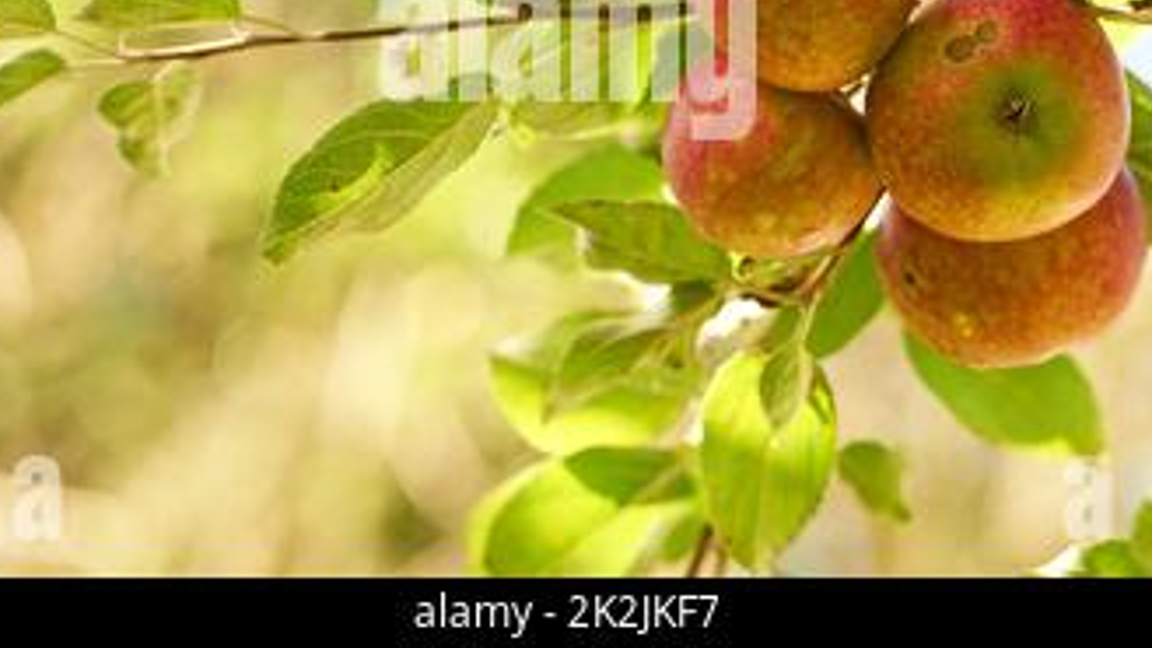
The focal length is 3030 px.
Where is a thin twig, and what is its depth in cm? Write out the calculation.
Position in the image: (344, 36)
Opposite edges: (78, 64), (681, 8)
Apparent size = √((681 - 78)² + (64 - 8)²) = 606 px
Physical size ≈ 16.6 cm
Depth = focal length · physical size / apparent size = 3030 · 16.6 / 606 = 83.0 cm
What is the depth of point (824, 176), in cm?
76.2
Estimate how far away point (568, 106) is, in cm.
80.7
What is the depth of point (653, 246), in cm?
81.1
